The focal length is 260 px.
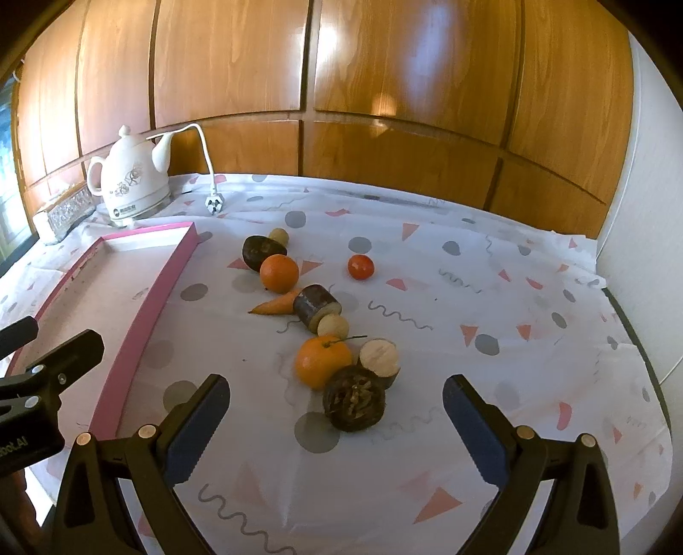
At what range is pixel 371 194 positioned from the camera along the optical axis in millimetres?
473

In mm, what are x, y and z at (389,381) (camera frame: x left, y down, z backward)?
(-39, 62, -184)

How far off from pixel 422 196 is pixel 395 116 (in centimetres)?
16.3

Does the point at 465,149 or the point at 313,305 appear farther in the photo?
the point at 465,149

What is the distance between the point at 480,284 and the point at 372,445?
0.839 ft

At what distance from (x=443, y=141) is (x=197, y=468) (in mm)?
569

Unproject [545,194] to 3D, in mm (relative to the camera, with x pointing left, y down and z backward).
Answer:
(-462, -226, -408)

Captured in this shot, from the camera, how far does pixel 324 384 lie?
17.6cm

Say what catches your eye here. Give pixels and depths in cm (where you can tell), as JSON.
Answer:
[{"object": "dark wrinkled fruit", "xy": [353, 398], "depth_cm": 15.3}, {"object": "carrot", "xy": [275, 305], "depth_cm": 23.7}, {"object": "white wall", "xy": [640, 213]}, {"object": "small tomato", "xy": [360, 266], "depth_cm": 28.6}, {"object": "dark cylinder", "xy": [316, 305], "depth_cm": 21.4}]

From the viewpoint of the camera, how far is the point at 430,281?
306 millimetres

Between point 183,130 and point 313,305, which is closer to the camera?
point 313,305

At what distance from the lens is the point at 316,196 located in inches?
17.52

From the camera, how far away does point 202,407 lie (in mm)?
79

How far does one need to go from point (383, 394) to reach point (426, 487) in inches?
2.92

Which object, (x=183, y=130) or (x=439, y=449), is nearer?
(x=439, y=449)

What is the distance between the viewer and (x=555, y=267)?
345mm

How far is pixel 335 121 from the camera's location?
1.349ft

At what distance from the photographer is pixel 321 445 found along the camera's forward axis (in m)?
0.15
